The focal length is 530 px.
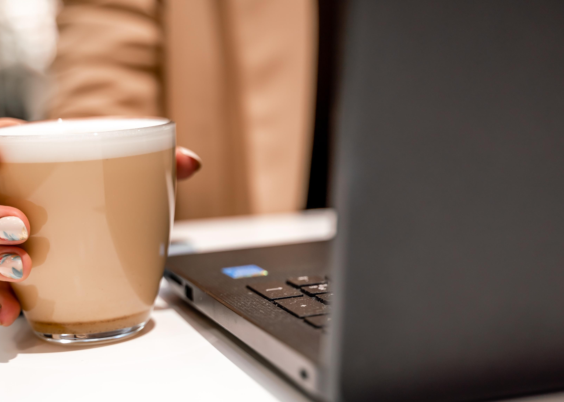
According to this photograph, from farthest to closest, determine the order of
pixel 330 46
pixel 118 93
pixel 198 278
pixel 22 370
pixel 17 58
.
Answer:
pixel 17 58 → pixel 330 46 → pixel 118 93 → pixel 198 278 → pixel 22 370

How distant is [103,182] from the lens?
290 millimetres

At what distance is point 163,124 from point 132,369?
0.14 metres

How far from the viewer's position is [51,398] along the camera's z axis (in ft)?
0.81

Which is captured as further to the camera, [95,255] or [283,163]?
[283,163]

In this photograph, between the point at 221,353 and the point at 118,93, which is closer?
the point at 221,353

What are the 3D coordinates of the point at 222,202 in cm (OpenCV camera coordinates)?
(-12, 0, 103)

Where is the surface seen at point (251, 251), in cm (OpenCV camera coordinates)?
(-3, 4, 44)

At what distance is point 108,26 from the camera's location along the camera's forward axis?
0.88m

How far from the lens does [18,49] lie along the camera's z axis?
7.84 ft

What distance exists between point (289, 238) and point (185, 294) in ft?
0.81

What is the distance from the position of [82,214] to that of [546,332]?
230mm

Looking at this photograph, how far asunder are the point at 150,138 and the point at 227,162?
71 cm

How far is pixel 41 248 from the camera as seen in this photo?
0.97 feet

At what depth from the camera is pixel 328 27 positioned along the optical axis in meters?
1.62

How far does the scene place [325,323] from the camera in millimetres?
246

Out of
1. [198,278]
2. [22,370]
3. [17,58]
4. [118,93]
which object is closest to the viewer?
[22,370]

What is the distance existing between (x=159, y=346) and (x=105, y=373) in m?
0.04

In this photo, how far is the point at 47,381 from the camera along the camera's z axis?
265 millimetres

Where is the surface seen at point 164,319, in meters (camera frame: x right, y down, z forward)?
(-0.08, 0.08, 0.36)

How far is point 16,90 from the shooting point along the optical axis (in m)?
2.50

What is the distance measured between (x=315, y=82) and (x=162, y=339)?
136cm

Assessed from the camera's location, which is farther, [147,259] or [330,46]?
[330,46]
